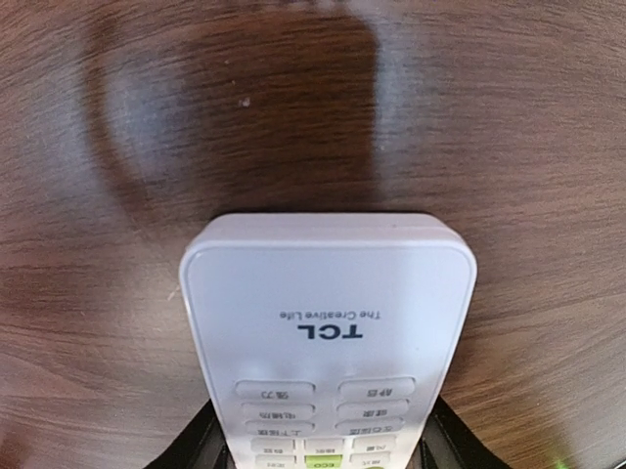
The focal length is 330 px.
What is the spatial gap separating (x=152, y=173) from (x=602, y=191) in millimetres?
117

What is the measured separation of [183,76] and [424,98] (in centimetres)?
4.9

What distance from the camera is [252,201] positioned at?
69mm

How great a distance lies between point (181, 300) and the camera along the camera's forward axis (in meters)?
0.078

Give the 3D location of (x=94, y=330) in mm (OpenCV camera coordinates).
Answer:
(-68, 30, 83)

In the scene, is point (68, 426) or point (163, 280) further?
point (68, 426)

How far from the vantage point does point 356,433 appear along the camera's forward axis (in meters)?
0.076

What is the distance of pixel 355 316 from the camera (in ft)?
0.202

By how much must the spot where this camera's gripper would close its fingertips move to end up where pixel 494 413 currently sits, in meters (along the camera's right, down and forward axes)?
(0.070, 0.019, 0.015)

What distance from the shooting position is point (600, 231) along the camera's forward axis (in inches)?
2.94

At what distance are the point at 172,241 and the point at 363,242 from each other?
1.72 inches

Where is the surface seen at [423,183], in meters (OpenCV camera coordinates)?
(0.022, -0.010, 0.068)

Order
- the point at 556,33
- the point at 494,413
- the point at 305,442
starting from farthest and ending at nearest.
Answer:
1. the point at 494,413
2. the point at 305,442
3. the point at 556,33

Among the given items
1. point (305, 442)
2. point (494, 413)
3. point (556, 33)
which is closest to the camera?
point (556, 33)

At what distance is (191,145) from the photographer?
0.207 ft

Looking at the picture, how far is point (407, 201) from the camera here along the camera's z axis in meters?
0.070

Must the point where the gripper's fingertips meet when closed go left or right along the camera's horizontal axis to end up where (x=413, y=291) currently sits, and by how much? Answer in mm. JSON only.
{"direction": "right", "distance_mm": 16}

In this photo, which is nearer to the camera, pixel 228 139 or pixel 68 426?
pixel 228 139

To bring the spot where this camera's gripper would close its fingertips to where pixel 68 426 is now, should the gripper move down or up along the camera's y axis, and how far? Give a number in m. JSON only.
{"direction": "down", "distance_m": 0.039}

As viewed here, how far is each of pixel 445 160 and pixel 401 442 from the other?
7.4cm

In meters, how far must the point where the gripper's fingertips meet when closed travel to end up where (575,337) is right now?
0.095

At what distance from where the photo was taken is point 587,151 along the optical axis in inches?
2.56

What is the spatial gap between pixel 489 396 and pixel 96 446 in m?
0.179

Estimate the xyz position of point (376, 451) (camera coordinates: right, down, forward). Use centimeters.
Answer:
(1.7, 6.3, 7.9)

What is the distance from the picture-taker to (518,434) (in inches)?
4.64

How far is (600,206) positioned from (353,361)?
8.2cm

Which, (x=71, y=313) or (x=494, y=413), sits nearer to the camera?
(x=71, y=313)
